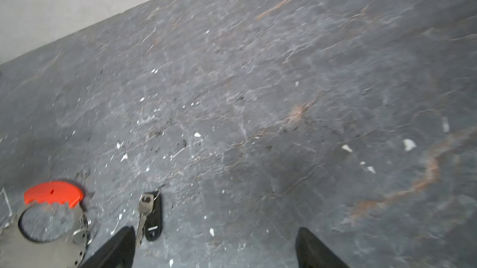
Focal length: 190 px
The left/right gap between the gripper fingers and the key at (146, 203) measures 8cm left.
To be level with the key at (146, 203), the gripper must still advance 10cm.
